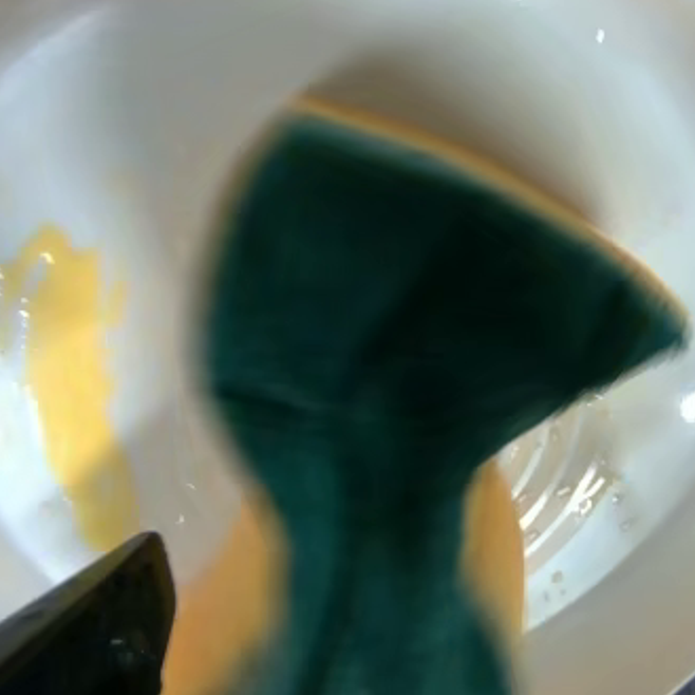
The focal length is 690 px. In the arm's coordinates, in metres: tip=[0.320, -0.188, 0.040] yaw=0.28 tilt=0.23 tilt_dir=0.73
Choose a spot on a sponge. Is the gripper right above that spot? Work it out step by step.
Sponge: at (423, 311)
Going straight down, the gripper lands at: (423, 518)
Error right in the image: about 0.000 m
Error up in the image: about 0.033 m
Image right, in the arm's axes = (cos(yaw), sin(yaw)) = (cos(0.28), sin(0.28)) = (0.961, 0.276)
Image up, in the arm's axes = (-sin(yaw), cos(yaw)) = (-0.276, 0.961)
Move = error right * image right + error up * image up = 0.000 * (0.961, 0.276) + 0.033 * (-0.276, 0.961) = (-0.009, 0.032) m
New position = tip + move = (0.320, -0.188) + (-0.009, 0.032) = (0.311, -0.156) m
Length of the move = sqrt((-0.009)^2 + 0.032^2) = 0.033 m
Lined up (within 0.02 m)? 0.033 >= 0.02, so no
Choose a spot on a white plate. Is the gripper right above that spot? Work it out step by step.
White plate: at (51, 81)
Going straight down, the gripper lands at: (423, 518)
Error right in the image: about -0.050 m
Error up in the image: about 0.063 m
Image right, in the arm's axes = (cos(yaw), sin(yaw)) = (cos(0.28), sin(0.28)) = (0.961, 0.276)
Image up, in the arm's axes = (-sin(yaw), cos(yaw)) = (-0.276, 0.961)
Move = error right * image right + error up * image up = -0.050 * (0.961, 0.276) + 0.063 * (-0.276, 0.961) = (-0.065, 0.047) m
New position = tip + move = (0.320, -0.188) + (-0.065, 0.047) = (0.255, -0.141) m
Length of the move = sqrt((-0.065)^2 + 0.047^2) = 0.080 m
Lined up (within 0.02 m)? 0.080 >= 0.02, so no
